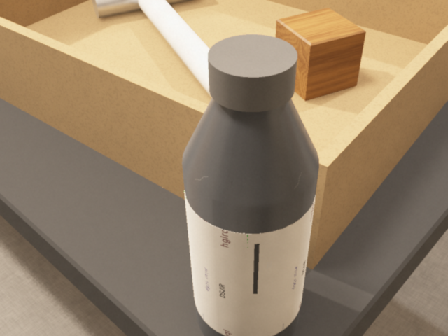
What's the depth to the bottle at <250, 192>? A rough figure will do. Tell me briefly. The camera is separated from the bottle at <250, 192> by 177 mm.
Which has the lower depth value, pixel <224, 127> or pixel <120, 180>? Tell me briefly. Between pixel <224, 127> and pixel <120, 180>, the lens is nearest to pixel <224, 127>.
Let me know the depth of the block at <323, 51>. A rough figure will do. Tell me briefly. Measured from the camera, the block at <323, 51> is 384 mm away.
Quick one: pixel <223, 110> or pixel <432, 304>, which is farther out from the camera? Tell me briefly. Comparing pixel <223, 110> and pixel <432, 304>, the more distant object is pixel <432, 304>.
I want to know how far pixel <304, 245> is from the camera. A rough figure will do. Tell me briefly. The depth of pixel <304, 245> is 209 mm.
